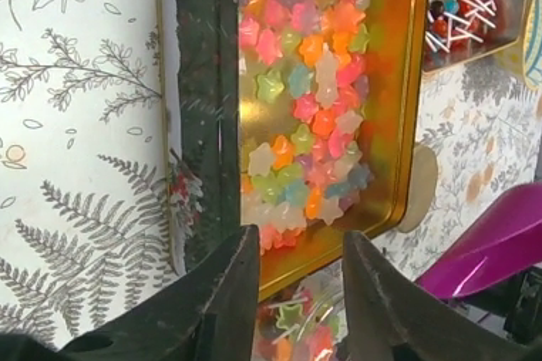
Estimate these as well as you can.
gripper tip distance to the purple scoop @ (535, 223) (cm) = 22.3
